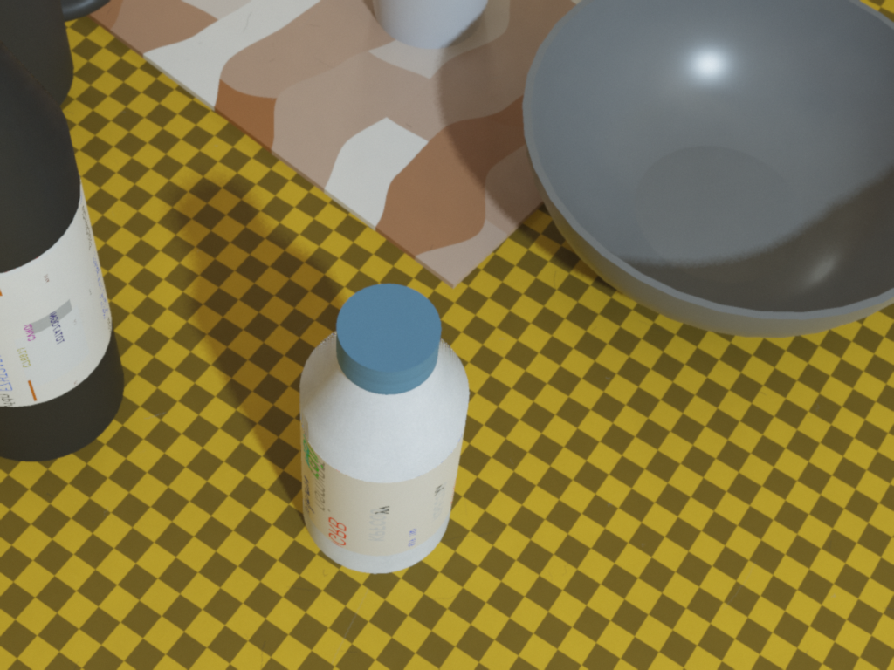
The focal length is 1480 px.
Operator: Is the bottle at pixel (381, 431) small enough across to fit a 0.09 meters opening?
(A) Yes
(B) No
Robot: A
